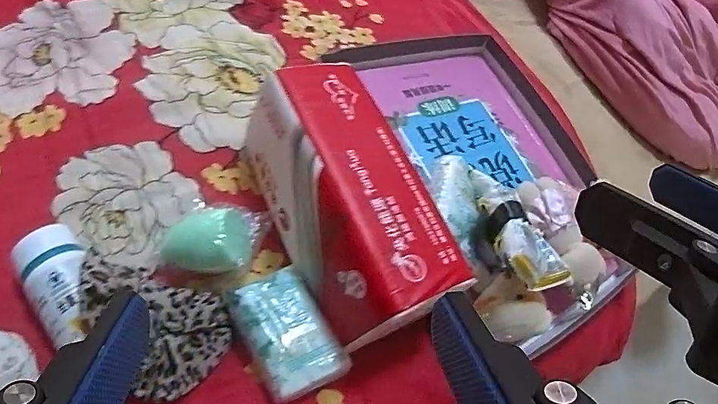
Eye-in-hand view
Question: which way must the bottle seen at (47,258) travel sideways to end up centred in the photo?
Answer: Right.

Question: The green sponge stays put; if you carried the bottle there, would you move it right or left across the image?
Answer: Right.

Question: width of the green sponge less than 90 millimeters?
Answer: Yep.

